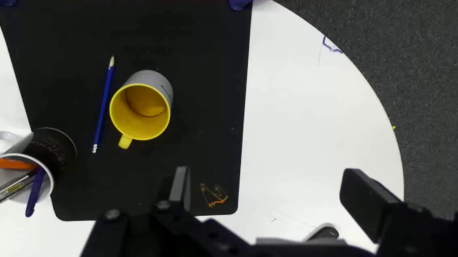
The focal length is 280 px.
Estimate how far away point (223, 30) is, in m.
0.434
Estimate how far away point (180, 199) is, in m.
0.121
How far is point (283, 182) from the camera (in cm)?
56.9
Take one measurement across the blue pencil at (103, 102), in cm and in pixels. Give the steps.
Physical size ≈ 17.9 cm
Edge pixels: (94, 153), (113, 55)
Size in the image = sqrt((113 - 94)^2 + (153 - 55)^2) = 100 px
